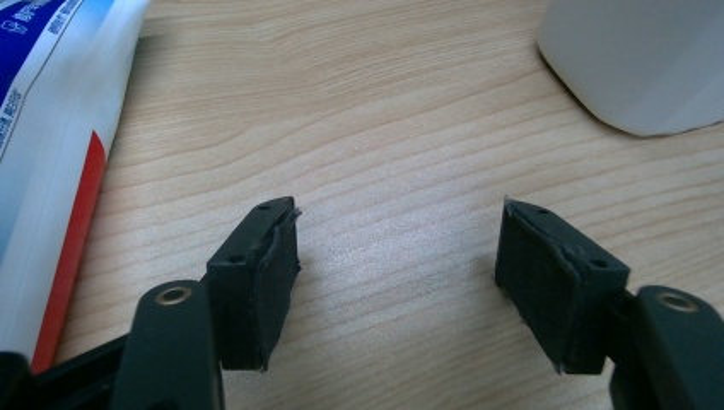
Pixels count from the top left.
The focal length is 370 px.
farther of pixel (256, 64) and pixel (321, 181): pixel (256, 64)
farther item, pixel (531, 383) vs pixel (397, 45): pixel (397, 45)
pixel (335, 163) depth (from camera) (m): 0.13
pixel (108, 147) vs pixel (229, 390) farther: pixel (108, 147)
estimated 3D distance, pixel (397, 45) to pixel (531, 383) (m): 0.13
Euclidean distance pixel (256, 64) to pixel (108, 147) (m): 0.06
